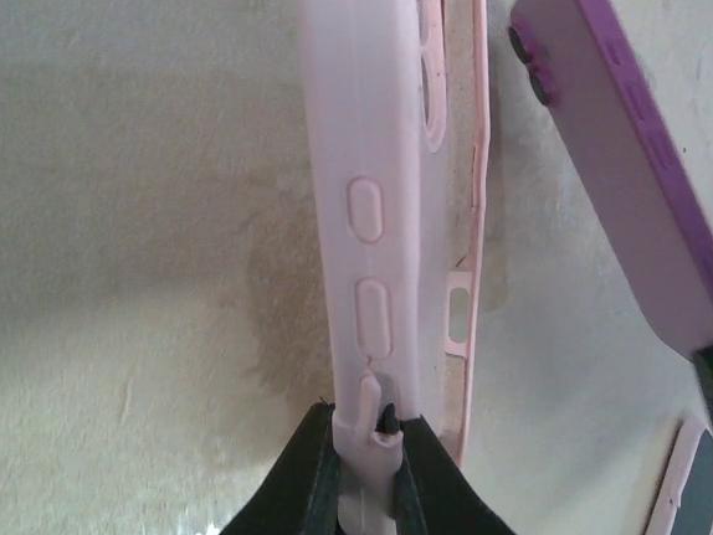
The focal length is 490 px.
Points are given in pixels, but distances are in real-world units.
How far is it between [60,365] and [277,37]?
10.2 centimetres

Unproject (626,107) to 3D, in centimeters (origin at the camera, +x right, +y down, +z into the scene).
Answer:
(7.2, -4.3, 12.8)

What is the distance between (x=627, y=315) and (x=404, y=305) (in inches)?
10.00

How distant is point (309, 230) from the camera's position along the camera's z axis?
147 mm

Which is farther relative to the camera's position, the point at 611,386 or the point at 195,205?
the point at 611,386

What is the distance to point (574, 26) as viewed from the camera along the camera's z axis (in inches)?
5.21

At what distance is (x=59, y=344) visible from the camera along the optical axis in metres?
0.110

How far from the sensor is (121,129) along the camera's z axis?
114 mm

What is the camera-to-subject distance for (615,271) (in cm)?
26.1

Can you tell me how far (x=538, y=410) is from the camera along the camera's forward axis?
0.225 meters

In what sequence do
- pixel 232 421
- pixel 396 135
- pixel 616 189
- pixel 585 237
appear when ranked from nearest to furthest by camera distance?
pixel 396 135, pixel 232 421, pixel 616 189, pixel 585 237

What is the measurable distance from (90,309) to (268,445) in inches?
2.49

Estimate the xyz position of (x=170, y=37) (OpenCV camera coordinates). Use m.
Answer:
(-0.046, -0.057, 0.119)

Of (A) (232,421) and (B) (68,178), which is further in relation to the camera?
(A) (232,421)

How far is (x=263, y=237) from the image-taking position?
138 millimetres

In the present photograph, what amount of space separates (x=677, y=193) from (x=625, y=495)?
231mm

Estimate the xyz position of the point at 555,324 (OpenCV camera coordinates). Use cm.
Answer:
(9.4, 2.7, 22.9)

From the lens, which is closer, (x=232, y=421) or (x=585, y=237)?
(x=232, y=421)

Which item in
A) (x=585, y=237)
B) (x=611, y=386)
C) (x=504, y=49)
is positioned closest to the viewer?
(x=504, y=49)

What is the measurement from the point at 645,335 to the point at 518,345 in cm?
12.6

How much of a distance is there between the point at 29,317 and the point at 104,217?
0.027 meters

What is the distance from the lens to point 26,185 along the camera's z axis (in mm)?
104

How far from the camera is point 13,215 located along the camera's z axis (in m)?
0.103
